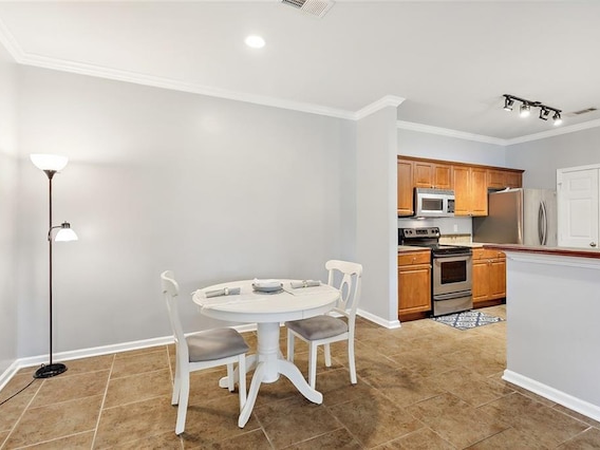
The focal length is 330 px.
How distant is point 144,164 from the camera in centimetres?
337

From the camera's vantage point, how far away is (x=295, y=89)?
3.61 meters

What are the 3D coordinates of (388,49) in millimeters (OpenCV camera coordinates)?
(753, -1495, 2746)

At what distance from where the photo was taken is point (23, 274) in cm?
297

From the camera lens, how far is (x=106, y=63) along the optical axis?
3084 millimetres

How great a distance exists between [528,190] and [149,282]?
17.4 feet

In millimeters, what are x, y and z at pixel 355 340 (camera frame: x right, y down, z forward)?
(597, 1238, 3464)

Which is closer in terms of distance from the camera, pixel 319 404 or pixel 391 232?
pixel 319 404

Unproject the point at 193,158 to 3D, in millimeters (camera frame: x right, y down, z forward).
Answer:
(-1145, -714, 3570)

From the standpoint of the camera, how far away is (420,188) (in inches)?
177

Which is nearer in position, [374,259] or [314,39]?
[314,39]

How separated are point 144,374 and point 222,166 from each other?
85.4 inches

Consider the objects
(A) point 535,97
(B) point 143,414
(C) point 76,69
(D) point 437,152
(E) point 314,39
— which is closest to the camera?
(B) point 143,414

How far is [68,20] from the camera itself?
245 cm

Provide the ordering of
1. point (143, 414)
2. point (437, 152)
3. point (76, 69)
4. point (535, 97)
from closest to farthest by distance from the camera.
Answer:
1. point (143, 414)
2. point (76, 69)
3. point (535, 97)
4. point (437, 152)

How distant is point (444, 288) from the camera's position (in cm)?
431

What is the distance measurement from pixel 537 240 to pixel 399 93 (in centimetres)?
325

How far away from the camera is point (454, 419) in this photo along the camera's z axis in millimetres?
2084

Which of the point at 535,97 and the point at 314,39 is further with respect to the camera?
the point at 535,97

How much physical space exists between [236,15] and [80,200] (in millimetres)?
2199

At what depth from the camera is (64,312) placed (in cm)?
310

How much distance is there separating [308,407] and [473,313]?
324cm

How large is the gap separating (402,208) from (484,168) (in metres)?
1.81
